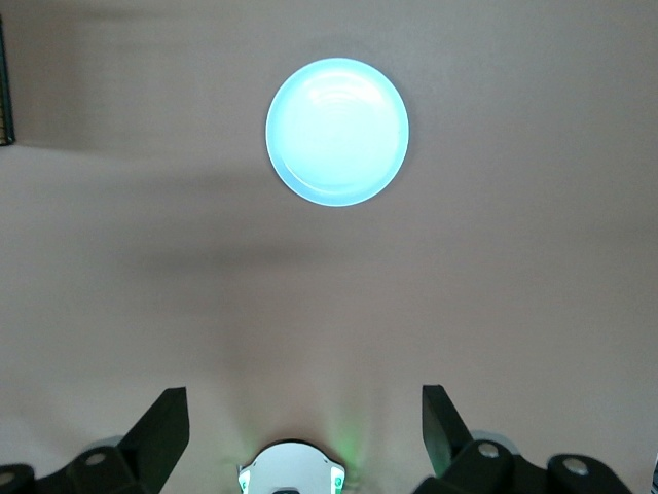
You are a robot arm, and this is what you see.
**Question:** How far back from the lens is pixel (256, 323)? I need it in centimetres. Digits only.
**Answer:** 61.4

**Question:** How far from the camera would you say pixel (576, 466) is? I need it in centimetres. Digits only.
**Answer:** 9.4

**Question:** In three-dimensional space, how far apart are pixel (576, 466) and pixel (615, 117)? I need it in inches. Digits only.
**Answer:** 22.7

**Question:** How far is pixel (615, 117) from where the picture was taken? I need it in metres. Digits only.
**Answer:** 0.520

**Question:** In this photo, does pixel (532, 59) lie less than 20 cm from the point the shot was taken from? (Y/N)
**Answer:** N

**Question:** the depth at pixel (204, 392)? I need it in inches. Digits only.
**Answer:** 25.8

